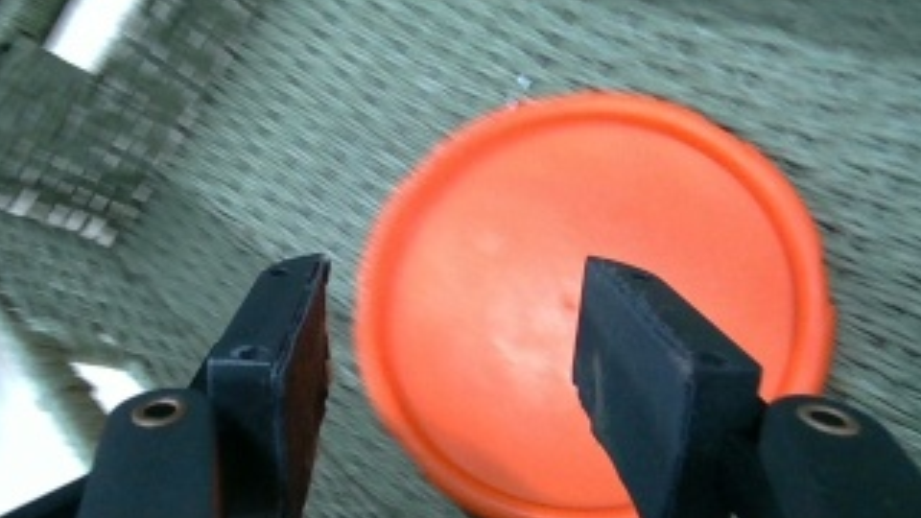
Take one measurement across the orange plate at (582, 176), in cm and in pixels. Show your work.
Real size ~ 14.6 cm
Edge pixels: (409, 449), (762, 158)
Size in the image = sqrt((762 - 409)**2 + (449 - 158)**2) = 457 px
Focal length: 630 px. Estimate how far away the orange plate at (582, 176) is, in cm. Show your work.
Distance = focal length * real size / size in the image = 630 * 14.6 / 457 = 20.1 cm
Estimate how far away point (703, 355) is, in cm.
7.2
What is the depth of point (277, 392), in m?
0.072
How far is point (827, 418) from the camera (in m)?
0.066
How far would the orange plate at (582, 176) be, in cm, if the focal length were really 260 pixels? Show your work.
Distance = focal length * real size / size in the image = 260 * 14.6 / 457 = 8.3 cm
